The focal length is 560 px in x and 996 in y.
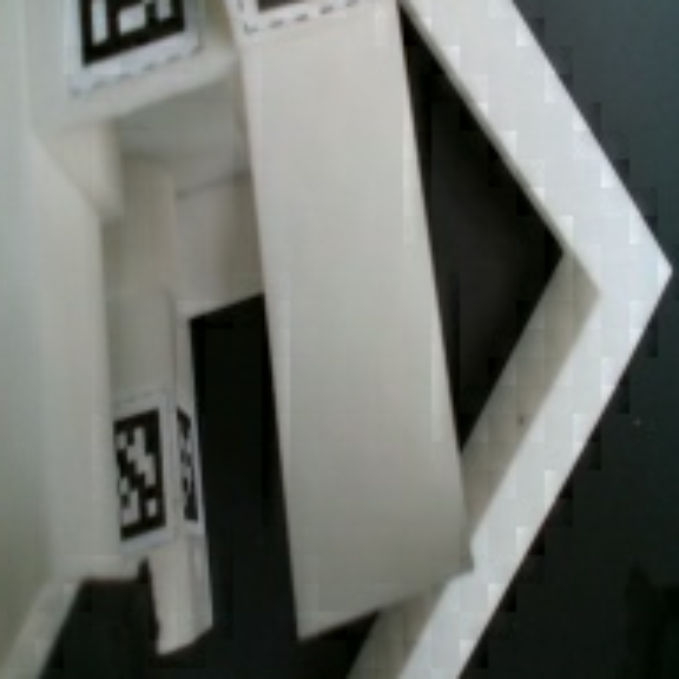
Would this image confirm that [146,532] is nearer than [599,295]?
Yes

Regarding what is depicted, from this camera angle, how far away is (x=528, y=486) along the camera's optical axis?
0.210 meters

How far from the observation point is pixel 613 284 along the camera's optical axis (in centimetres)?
19.6

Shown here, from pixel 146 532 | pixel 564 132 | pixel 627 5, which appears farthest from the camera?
pixel 627 5

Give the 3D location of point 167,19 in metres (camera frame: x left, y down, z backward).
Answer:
(0.032, -0.033, -0.103)

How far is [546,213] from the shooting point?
19.2cm

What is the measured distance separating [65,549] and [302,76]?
62 millimetres

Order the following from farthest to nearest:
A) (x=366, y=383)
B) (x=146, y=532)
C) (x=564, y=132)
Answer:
(x=564, y=132) → (x=146, y=532) → (x=366, y=383)

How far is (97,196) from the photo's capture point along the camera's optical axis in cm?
12.2

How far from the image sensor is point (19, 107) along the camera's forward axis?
102 millimetres

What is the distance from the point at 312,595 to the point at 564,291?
0.516 feet

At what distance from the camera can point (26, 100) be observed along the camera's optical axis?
10.3 cm

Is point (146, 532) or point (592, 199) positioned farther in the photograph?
point (592, 199)

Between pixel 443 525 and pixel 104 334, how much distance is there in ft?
0.250

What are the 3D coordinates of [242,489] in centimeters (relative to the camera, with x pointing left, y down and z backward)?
(4.0, 3.5, -23.4)

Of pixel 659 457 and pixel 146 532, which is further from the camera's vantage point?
pixel 659 457

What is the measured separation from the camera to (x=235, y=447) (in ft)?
0.753

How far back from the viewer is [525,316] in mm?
228

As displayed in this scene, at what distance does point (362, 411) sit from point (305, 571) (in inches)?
0.68

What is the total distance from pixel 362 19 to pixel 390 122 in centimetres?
1.2

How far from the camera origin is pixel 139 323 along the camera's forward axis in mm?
166

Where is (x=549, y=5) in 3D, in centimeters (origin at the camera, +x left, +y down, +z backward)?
(-7.8, -7.0, -20.5)

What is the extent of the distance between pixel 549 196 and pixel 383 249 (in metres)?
0.112
